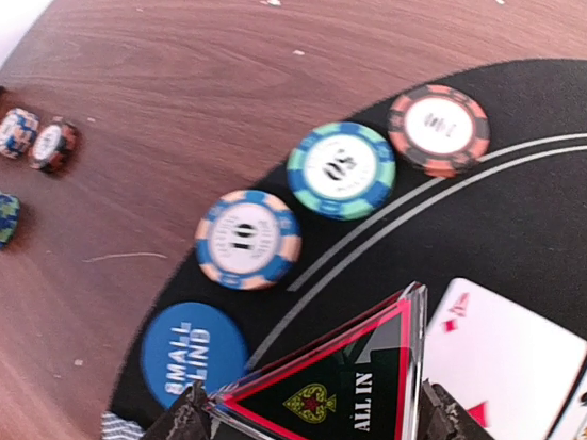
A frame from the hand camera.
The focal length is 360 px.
- How far into the scene is the red triangle marker at (337,380), counting from the camera (cm)? Number only.
= 8.5
- how far away is the blue disc at (192,352) from the camera in this shot
Measure in cm. Number only.
= 13.5
- Report the point-to-point distance between the blue disc at (192,352) and the black mat at (559,226). Measure in cm. Number only.
= 15.5
- What is the distance between the camera and the black mat at (559,226) (cm)? Number only.
= 11.5
- delta depth the spot at (87,118) vs the spot at (251,92) (cm)? Number only.
= 3.5
- Tell me how far into the scene the spot at (460,233) sits, measured from the camera. Measure in cm. Number only.
= 12.6
- Please report the distance between the lens and the spot at (376,50). Measure in cm. Number only.
= 16.7
